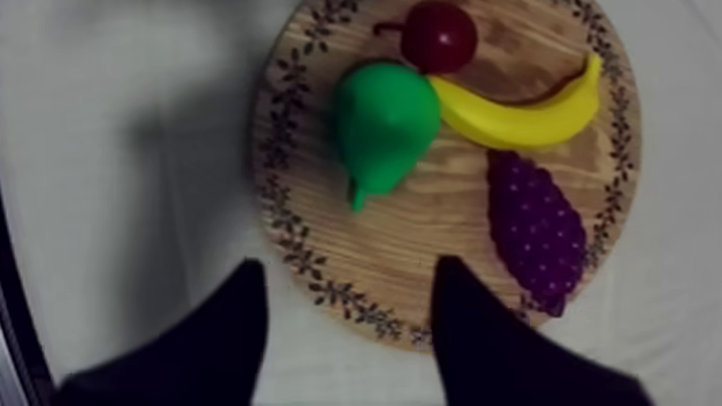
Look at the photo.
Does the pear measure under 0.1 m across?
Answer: yes
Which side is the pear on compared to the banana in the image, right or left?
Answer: left
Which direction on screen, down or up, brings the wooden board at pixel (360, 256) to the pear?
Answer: up
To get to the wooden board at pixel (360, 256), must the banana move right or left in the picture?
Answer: left
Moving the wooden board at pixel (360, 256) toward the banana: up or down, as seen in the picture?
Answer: up
